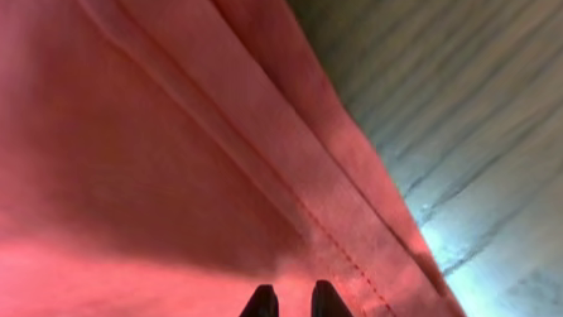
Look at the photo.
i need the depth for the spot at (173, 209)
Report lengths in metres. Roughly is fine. 0.10 meters
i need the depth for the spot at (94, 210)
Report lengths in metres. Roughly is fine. 0.10 meters
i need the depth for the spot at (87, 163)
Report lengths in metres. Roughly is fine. 0.10 meters
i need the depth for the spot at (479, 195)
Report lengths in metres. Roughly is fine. 0.10 meters
